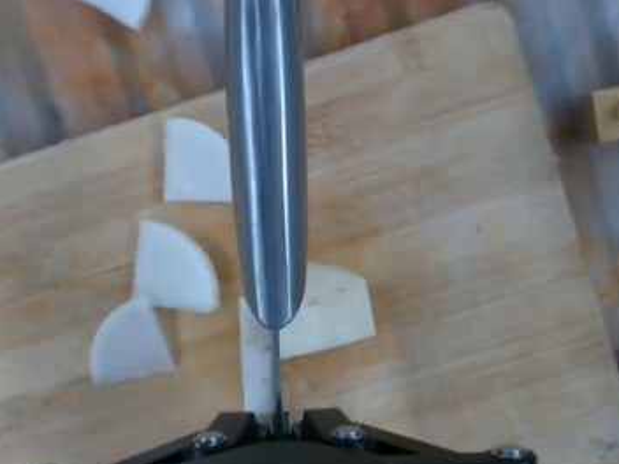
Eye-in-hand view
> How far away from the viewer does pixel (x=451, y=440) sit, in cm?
~34.6 centimeters
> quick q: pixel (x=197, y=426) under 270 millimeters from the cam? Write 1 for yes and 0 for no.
0
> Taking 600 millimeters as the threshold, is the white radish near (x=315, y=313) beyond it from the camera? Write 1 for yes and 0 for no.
0
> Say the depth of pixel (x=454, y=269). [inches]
~13.3 inches
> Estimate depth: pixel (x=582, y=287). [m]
~0.339 meters
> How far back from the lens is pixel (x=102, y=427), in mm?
~347 millimeters
